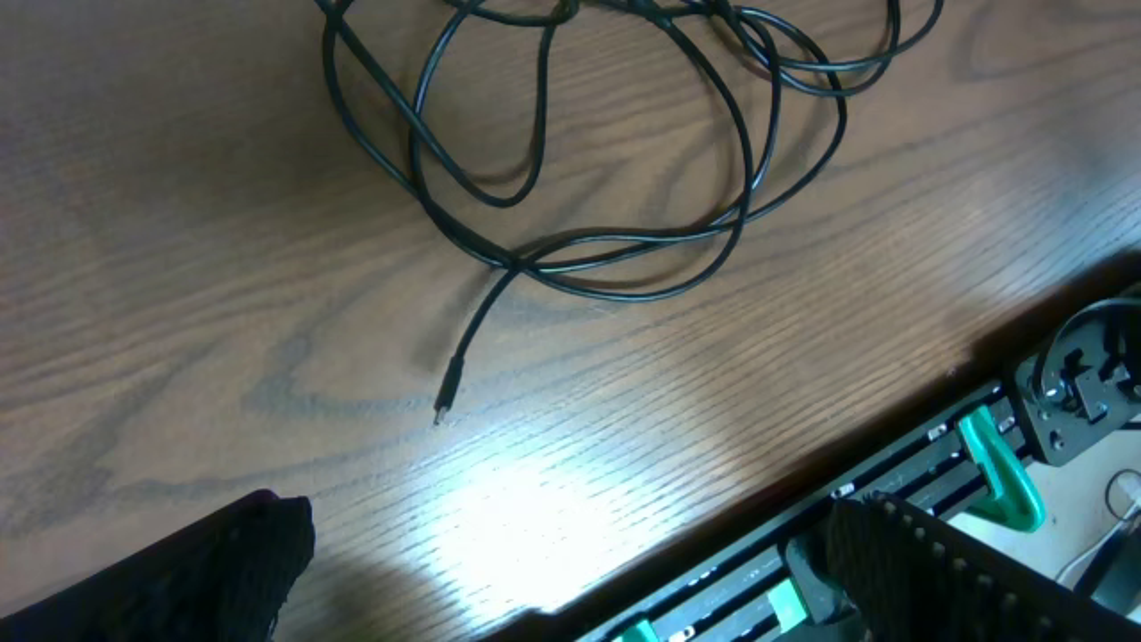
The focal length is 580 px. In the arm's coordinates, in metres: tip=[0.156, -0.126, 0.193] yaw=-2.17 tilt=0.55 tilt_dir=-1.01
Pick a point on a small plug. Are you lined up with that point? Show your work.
Small plug: at (450, 386)
Going straight down, the gripper lands at: (476, 406)
Offset right in the picture ≈ -0.013 m
Offset up in the picture ≈ 0.010 m
Picture right, in the arm's axes = (cos(yaw), sin(yaw)) = (cos(-2.17), sin(-2.17)) = (-0.564, -0.826)
Picture up, in the arm's axes = (-sin(yaw), cos(yaw)) = (0.826, -0.564)
Move = offset right × picture right + offset up × picture up = -0.013 × (-0.564, -0.826) + 0.010 × (0.826, -0.564) = (0.016, 0.005) m
Goal = tip + move = (0.156, -0.126) + (0.016, 0.005) = (0.172, -0.121) m
Length of the move = √(0.016² + 0.005²) = 0.017 m
Lined up (within 0.02 m)? 0.017 < 0.02, so yes
